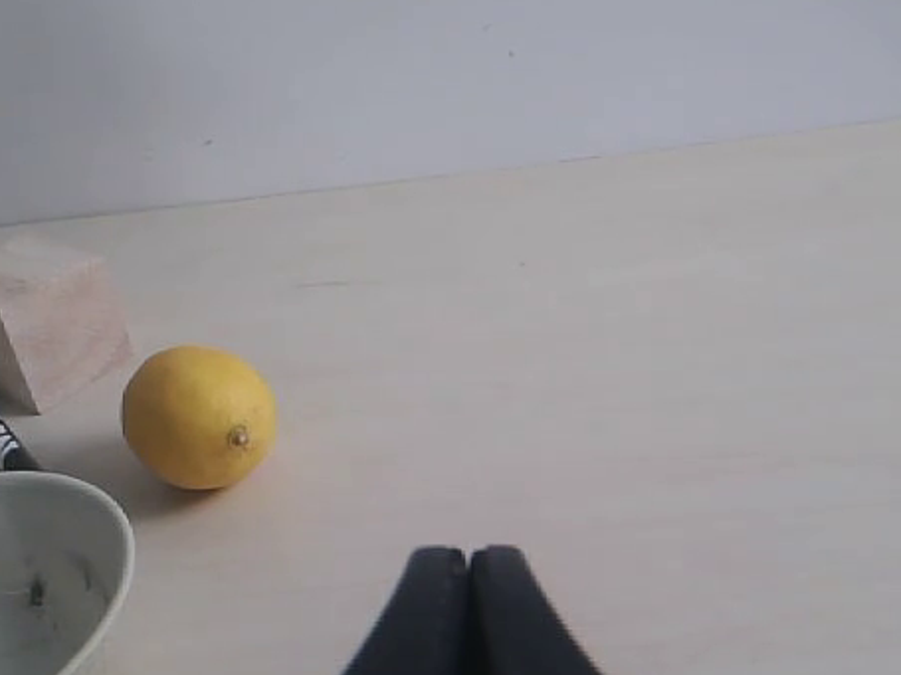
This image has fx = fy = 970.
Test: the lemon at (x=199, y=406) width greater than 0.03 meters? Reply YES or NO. YES.
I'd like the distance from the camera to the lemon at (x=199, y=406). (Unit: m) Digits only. 0.39
